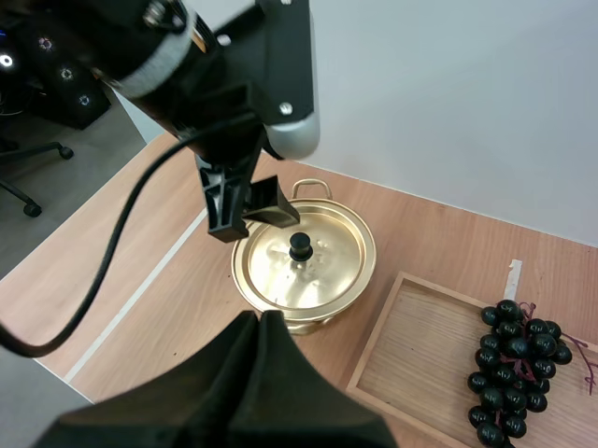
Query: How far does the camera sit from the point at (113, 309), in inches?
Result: 19.5 in
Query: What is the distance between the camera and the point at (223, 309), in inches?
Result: 18.7 in
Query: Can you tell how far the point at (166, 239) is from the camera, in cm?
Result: 56.0 cm
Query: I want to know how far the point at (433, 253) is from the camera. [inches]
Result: 19.2 in
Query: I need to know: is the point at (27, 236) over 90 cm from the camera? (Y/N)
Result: Y
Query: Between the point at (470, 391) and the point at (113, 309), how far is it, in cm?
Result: 45.5 cm
